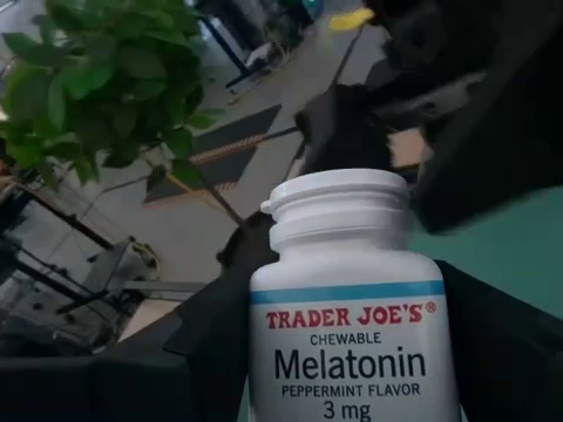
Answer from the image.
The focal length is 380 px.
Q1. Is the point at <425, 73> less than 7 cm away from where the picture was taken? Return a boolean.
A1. False

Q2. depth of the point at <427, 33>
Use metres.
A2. Roughly 0.150 m from the viewpoint.

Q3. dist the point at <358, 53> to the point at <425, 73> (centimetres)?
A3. About 331.3 cm, straight-line.

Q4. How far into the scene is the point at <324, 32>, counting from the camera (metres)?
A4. The camera is 3.987 m from the point at <324, 32>.

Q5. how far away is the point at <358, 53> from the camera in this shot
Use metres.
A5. About 3.160 m.

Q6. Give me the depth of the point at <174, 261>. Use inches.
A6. Roughly 107.0 in from the viewpoint.

